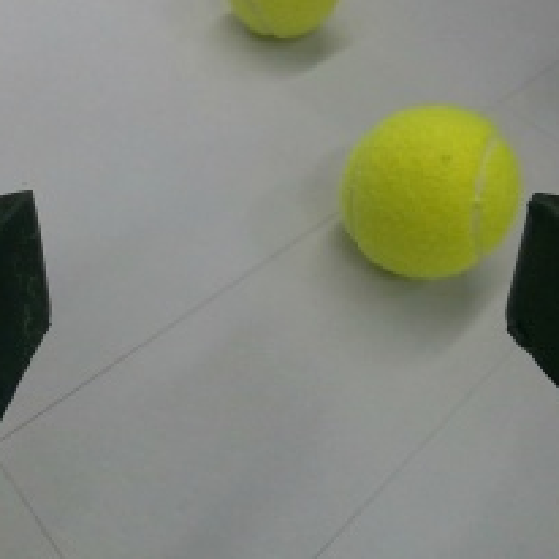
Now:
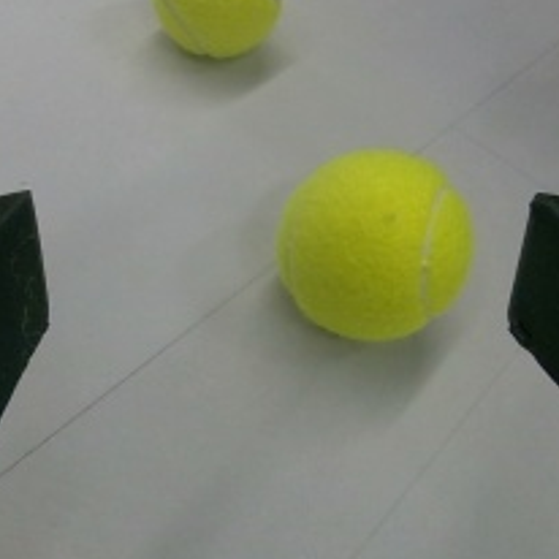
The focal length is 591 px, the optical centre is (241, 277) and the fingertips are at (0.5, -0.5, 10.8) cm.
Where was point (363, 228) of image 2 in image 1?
[422, 167]
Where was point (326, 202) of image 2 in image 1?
[389, 146]
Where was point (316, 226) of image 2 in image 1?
[378, 166]
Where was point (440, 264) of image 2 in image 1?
[491, 202]
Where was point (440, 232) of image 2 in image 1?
[492, 173]
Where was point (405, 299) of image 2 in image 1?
[458, 232]
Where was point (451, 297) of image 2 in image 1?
[501, 235]
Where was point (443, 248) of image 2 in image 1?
[494, 187]
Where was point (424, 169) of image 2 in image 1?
[477, 120]
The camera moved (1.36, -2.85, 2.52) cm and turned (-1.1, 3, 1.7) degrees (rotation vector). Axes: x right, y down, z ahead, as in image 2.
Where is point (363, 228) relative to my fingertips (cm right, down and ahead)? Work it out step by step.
In image 1: (422, 167)
Lens distortion: small
Without the rotation = (422, 167) rotated by (1.1, -3, -1.7) degrees = (386, 152)
Shift in y = 152 - 228 = -76 px
Pixels from centre = 152 - 277 = -125 px
Depth = (focal length * move down - pixels from centre * move ahead) / shift = (591 * (-2.85) - (-125) * 2.52) / (-76) = (-1684.35 - (-315)) / (-76) = -1369.35 / (-76) = 18.0 cm
Right of the camera = (x - centre x) * depth / focal length = (363 - 241) * 18.0 / 591 = 3.7 cm
Down from the camera = (y - centre y) * depth / focal length = (228 - 277) * 18.0 / 591 = -1.5 cm
From the fingertips = (right, down, depth) - fingertips = (3.7, -1.5, 18.0) - (0.5, -0.5, 10.8) = (3.2, -1.0, 7.2) cm
Between the fingers? no
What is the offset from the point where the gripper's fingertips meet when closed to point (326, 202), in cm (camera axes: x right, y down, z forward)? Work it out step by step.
In image 1: (389, 146)
Lens distortion: small
Without the rotation = (389, 146) rotated by (1.1, -3, -1.7) degrees = (353, 132)
Shift in y = 132 - 202 = -70 px
Pixels from centre = 132 - 277 = -145 px
Depth = (focal length * move down - pixels from centre * move ahead) / shift = (591 * (-2.85) - (-145) * 2.52) / (-70) = (-1684.35 - (-365.4)) / (-70) = -1318.95 / (-70) = 18.8 cm
Right of the camera = (x - centre x) * depth / focal length = (326 - 241) * 18.8 / 591 = 2.7 cm
Down from the camera = (y - centre y) * depth / focal length = (202 - 277) * 18.8 / 591 = -2.4 cm
From the fingertips = (right, down, depth) - fingertips = (2.7, -2.4, 18.8) - (0.5, -0.5, 10.8) = (2.2, -1.9, 8.0) cm
Between the fingers? no
